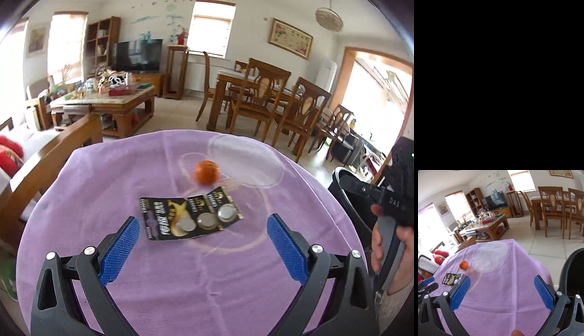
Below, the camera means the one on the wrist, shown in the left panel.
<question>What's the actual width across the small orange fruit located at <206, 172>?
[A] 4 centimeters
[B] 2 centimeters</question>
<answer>A</answer>
